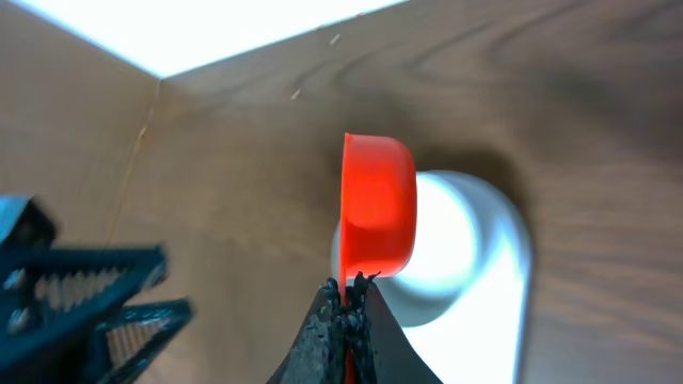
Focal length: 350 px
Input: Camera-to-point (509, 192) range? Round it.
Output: 0.31 meters
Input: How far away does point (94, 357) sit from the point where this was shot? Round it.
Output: 0.22 meters
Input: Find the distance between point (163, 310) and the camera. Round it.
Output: 0.25 meters
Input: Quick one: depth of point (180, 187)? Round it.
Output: 0.67 meters
